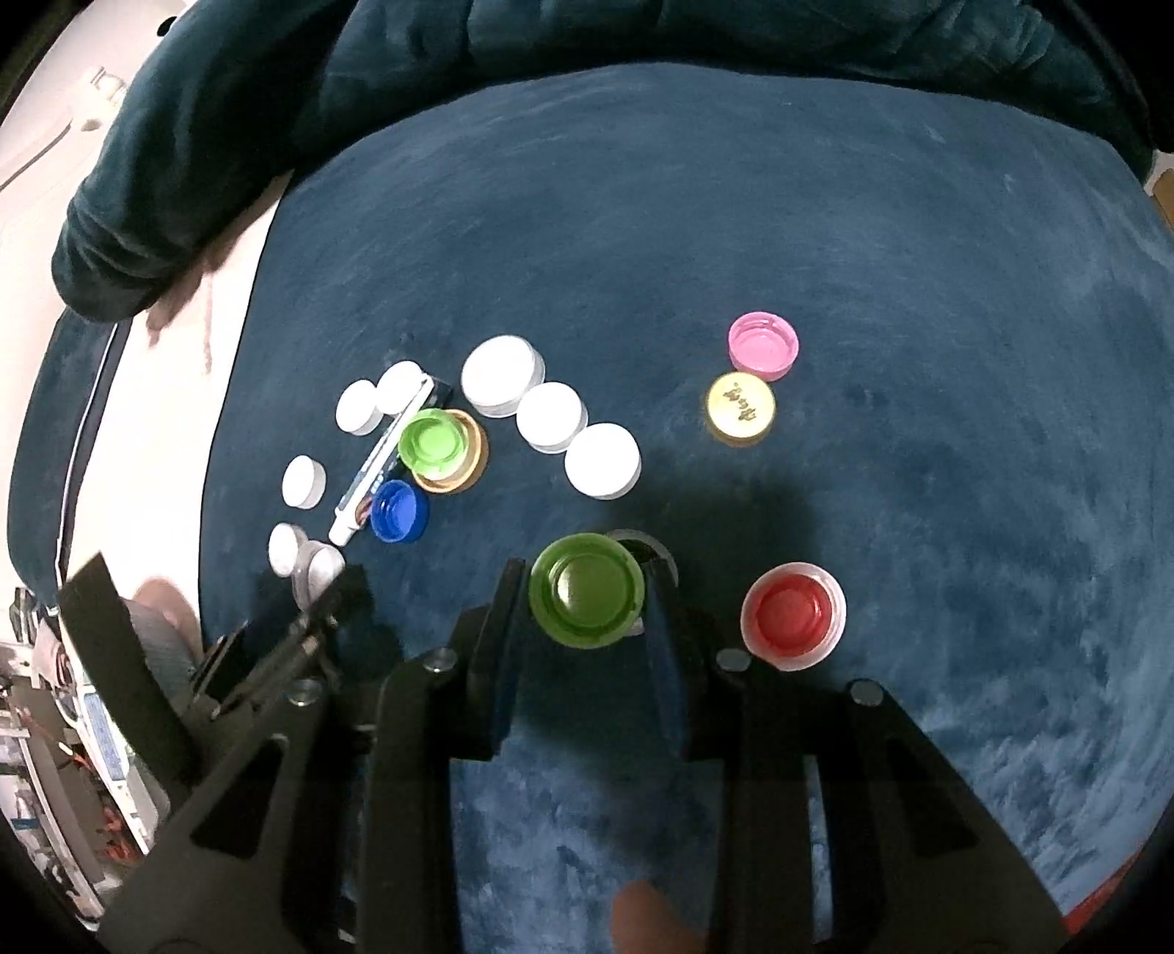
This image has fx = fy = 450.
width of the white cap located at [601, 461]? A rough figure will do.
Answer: 3 cm
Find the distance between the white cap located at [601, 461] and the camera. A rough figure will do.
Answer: 18 cm
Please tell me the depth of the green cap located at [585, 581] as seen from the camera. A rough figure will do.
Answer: 12 cm
